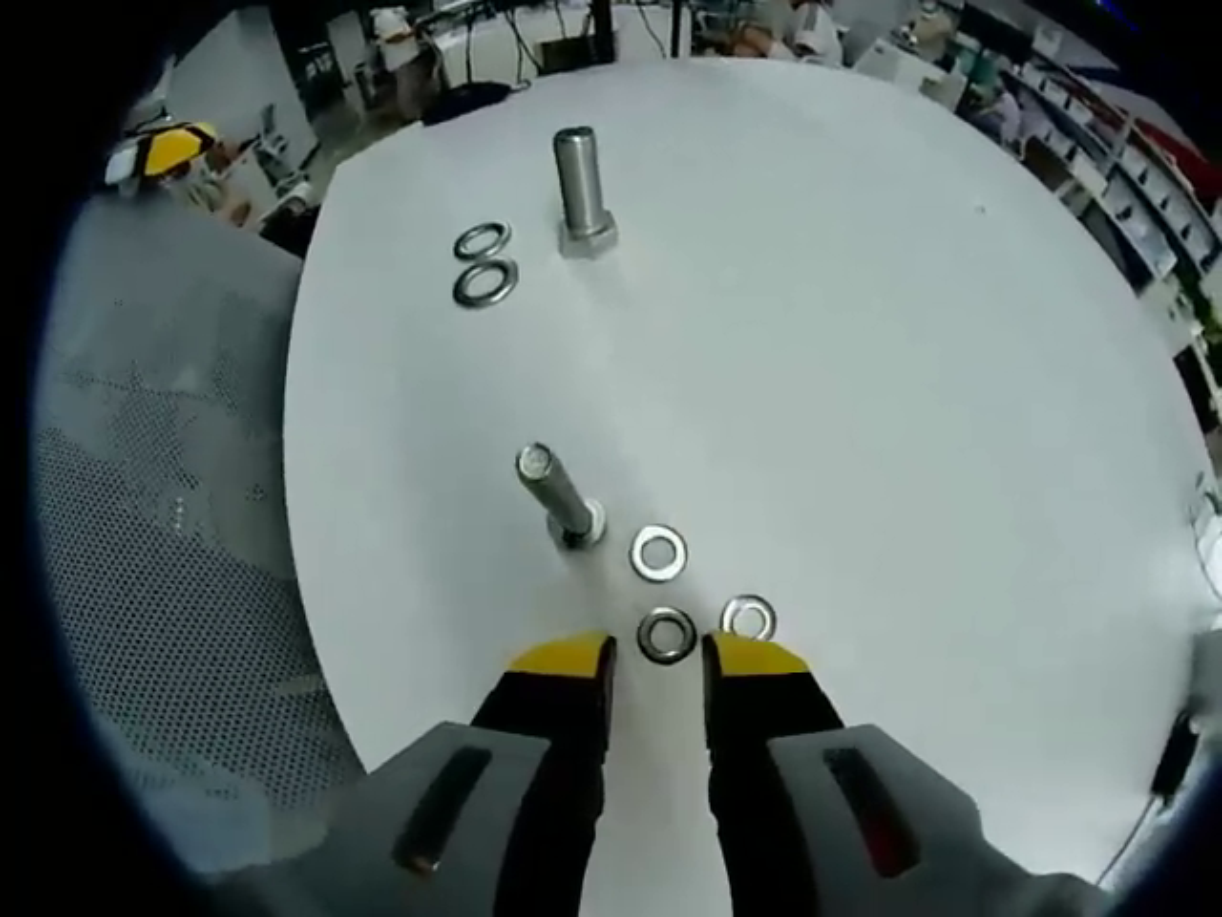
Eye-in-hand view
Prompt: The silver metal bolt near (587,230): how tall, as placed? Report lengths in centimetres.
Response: 6.7 cm

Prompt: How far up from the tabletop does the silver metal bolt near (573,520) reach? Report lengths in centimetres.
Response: 6.2 cm

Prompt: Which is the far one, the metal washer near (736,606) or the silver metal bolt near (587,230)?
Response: the silver metal bolt

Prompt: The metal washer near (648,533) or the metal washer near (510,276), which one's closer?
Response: the metal washer near (648,533)

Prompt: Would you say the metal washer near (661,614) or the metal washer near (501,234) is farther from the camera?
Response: the metal washer near (501,234)

